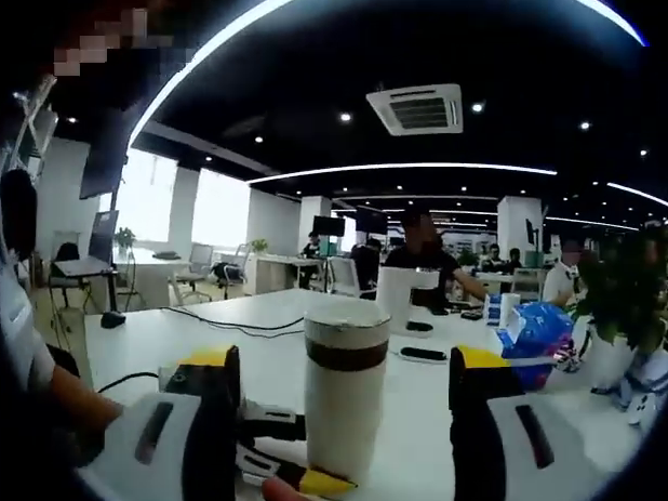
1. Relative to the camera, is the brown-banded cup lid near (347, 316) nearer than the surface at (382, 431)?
Yes.
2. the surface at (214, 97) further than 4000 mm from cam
No.
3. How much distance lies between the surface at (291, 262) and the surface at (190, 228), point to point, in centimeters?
264.7 cm.
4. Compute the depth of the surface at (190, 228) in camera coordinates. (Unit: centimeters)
444.5 cm.
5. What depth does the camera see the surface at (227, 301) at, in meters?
0.919 m.
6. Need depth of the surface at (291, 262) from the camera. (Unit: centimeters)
398.7 cm.
